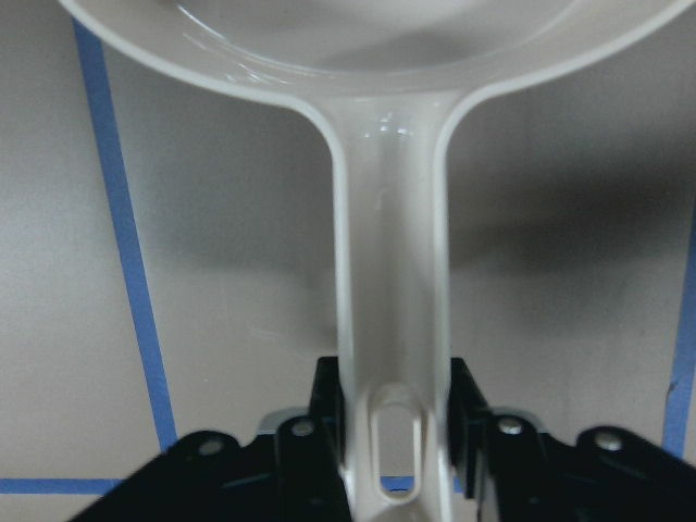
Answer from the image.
How far back from the lens is pixel column 646, row 325?
[A] 0.22 m [B] 0.03 m [C] 0.06 m [D] 0.11 m
A

Range to pixel column 256, row 323?
[A] 1.09 m [B] 0.50 m [C] 0.10 m [D] 0.23 m
D

How much distance separates the camera from pixel column 201, row 268?
[A] 0.51 m [B] 0.33 m [C] 0.22 m
C

I want to know how far pixel column 549, row 353 is from the camera.
[A] 0.22 m [B] 0.46 m [C] 0.66 m [D] 0.32 m
A

